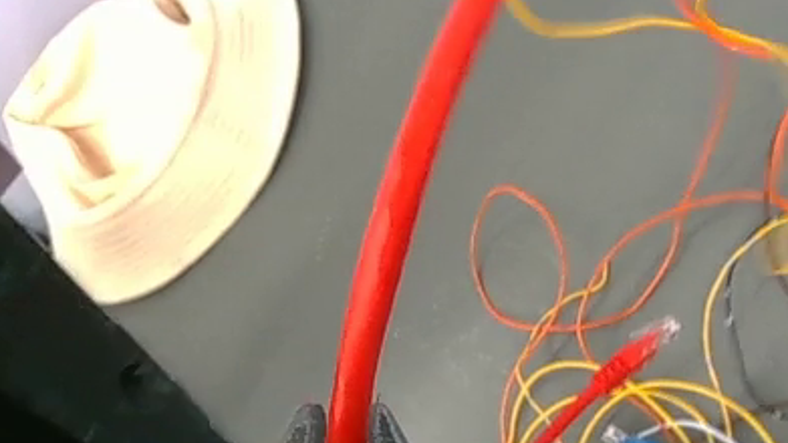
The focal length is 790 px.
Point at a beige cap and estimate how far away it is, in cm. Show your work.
Position in the image: (148, 117)
Opposite edges: (33, 184), (296, 77)
Size in pixels = sqrt((296 - 33)**2 + (184 - 77)**2) = 284 px
Real size ~ 20.6 cm
Distance from the camera = focal length * real size / size in pixels = 790 * 20.6 / 284 = 57.3 cm
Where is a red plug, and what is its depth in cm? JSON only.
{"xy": [631, 359], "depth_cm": 38.2}
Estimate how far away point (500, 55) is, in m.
0.463
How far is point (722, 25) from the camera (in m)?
0.400
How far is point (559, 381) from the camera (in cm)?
40.6
